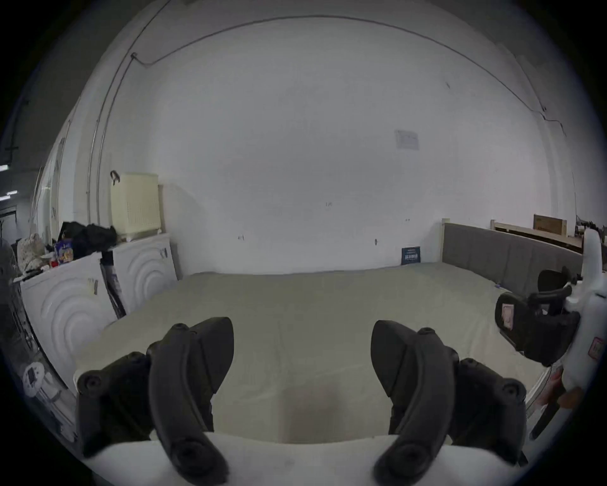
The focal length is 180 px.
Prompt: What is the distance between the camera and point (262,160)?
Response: The estimated depth of point (262,160) from the camera is 114.6 cm.

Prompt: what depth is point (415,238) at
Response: From the lens, point (415,238) is about 120.3 cm away.

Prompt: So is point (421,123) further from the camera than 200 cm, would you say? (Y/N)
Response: N

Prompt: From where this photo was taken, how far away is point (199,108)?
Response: In camera coordinates, point (199,108) has a depth of 106.0 cm.

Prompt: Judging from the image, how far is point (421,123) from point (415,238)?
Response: The 3D distance between point (421,123) and point (415,238) comes to 96.3 cm.

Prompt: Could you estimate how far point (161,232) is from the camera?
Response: The distance between the lens and point (161,232) is 121.6 cm.

